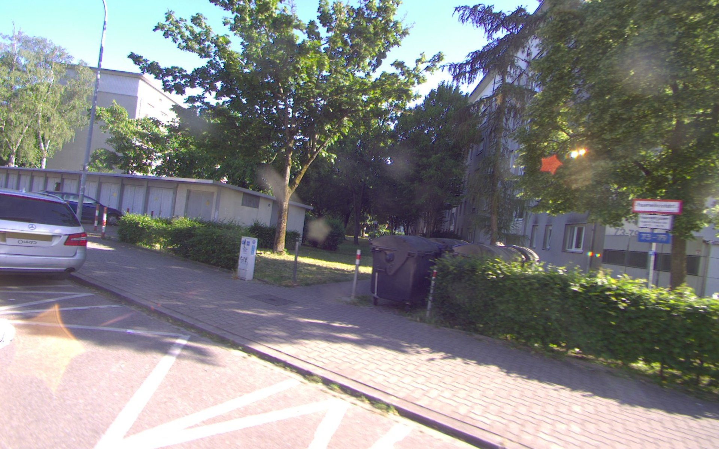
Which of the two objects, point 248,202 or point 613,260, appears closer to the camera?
point 613,260

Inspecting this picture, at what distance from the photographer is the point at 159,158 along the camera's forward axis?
33564mm

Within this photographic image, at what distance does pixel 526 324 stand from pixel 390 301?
120 inches

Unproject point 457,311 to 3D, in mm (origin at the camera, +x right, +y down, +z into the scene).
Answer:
(1634, 1250, 6248)

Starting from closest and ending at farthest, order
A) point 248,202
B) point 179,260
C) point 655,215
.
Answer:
point 655,215
point 179,260
point 248,202

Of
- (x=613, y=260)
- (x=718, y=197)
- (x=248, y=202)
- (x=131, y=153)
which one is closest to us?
(x=718, y=197)

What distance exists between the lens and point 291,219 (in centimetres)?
2118

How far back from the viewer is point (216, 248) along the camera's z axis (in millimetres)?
9619

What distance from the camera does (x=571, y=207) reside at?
9.10 m

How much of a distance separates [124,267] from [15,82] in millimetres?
46244

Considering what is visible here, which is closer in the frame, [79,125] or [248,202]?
[248,202]

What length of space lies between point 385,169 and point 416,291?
25043 millimetres

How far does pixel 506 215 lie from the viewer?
15.9 metres

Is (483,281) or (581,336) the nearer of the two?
(581,336)

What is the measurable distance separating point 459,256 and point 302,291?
351 centimetres

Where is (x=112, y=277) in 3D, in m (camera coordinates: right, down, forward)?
(-4.78, 0.80, 7.10)

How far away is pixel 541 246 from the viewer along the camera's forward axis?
20.2 meters

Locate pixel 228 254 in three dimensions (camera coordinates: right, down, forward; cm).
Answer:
(-336, 48, 939)

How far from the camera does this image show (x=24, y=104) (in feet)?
117

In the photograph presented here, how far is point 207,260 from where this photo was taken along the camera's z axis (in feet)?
32.5

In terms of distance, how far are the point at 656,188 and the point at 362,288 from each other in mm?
7097

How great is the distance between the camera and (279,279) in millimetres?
8975

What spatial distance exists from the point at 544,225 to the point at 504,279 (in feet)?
53.6
